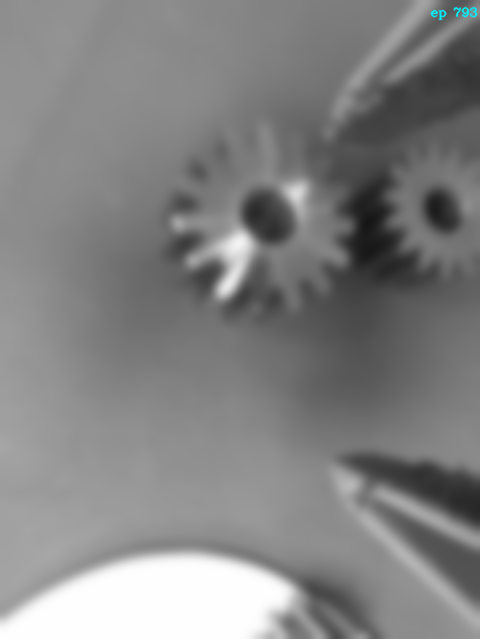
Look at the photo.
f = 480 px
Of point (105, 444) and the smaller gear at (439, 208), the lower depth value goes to point (105, 444).
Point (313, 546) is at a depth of 0.154 m.
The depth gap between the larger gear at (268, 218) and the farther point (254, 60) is 0.031 m.
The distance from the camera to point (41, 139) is 0.146 m.
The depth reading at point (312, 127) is 0.180 m.
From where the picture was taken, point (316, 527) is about 0.156 m away.
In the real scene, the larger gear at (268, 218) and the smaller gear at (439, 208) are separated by 0.062 m, point to point.
